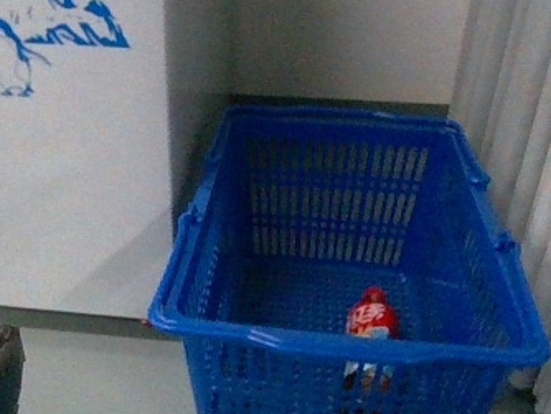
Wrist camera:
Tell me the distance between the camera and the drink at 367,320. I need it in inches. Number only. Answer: 33
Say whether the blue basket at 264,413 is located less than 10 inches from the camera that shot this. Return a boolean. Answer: false
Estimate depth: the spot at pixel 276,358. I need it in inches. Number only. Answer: 24
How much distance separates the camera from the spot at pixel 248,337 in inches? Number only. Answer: 23
